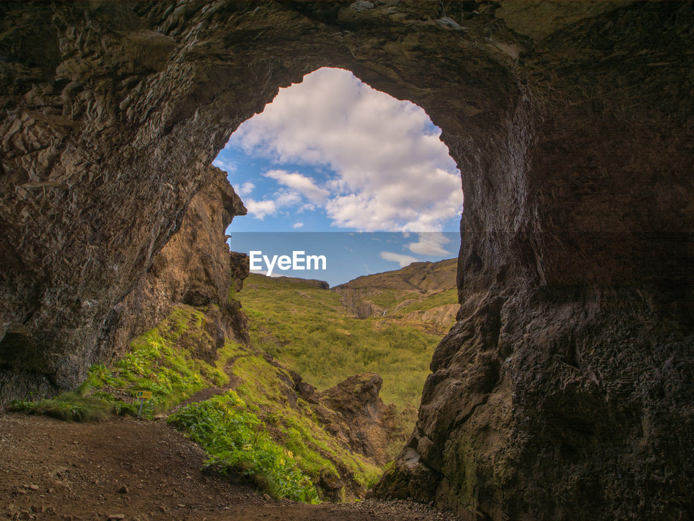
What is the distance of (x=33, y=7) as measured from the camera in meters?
4.00

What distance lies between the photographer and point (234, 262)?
26.1m

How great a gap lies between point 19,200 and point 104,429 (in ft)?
15.2

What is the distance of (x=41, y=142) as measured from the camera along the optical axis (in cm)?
508

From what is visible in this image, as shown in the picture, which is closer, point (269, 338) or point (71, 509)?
point (71, 509)

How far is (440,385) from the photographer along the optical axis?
7.45m

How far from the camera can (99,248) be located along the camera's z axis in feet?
24.5

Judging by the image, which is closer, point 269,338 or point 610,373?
point 610,373

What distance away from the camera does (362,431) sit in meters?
18.5

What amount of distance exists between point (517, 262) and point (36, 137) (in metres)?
8.04

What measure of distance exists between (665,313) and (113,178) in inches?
350

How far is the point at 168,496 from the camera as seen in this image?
5492mm

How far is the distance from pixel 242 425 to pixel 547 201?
9437mm

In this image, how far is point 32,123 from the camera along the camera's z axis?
16.0ft

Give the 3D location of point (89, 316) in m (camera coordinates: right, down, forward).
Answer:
(-5.93, 1.30, 8.25)

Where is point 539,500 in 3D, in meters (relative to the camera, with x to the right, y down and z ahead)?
(2.51, 3.12, 4.64)

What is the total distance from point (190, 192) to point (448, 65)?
23.2 ft

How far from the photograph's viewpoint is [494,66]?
19.2 feet

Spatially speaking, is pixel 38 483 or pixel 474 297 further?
pixel 474 297

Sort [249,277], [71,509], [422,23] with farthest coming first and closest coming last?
[249,277]
[422,23]
[71,509]

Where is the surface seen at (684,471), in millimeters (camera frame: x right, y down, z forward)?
(3672, 2297, 3874)

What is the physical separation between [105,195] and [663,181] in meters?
8.98

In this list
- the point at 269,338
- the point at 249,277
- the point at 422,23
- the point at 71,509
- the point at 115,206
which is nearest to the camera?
the point at 71,509
